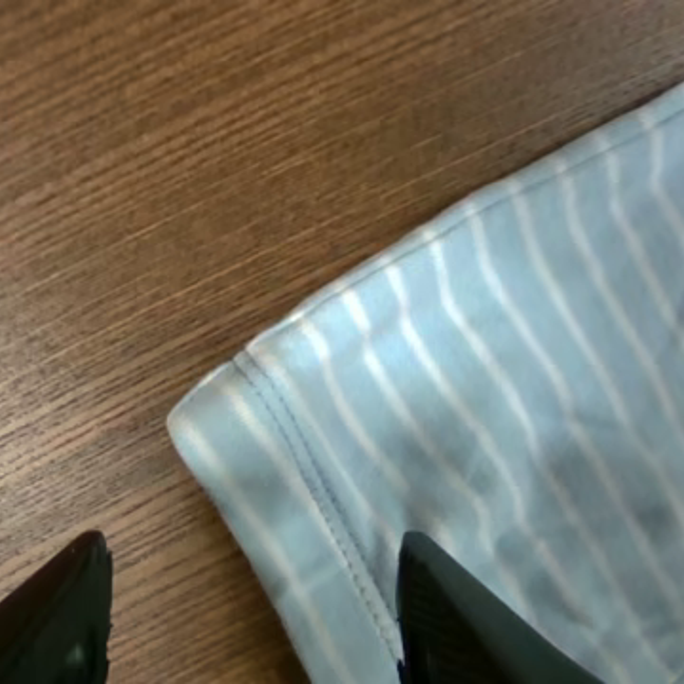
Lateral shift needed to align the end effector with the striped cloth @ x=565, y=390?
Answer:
0.07 m right.
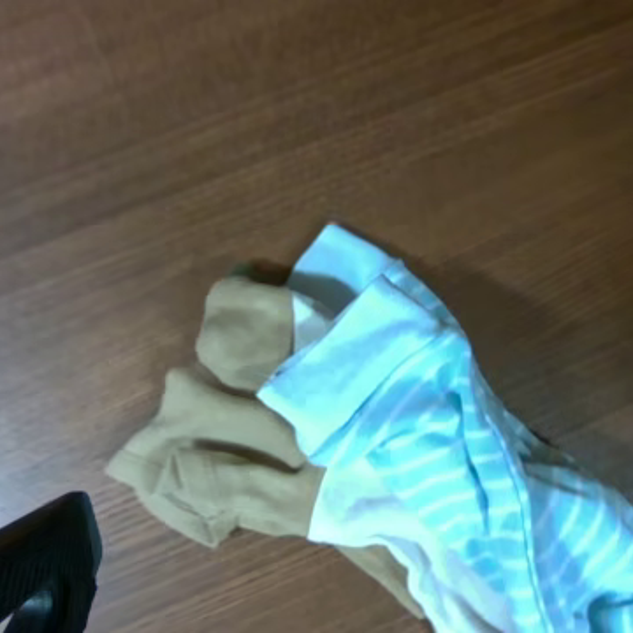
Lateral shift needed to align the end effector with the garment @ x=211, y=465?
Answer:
0.07 m left.
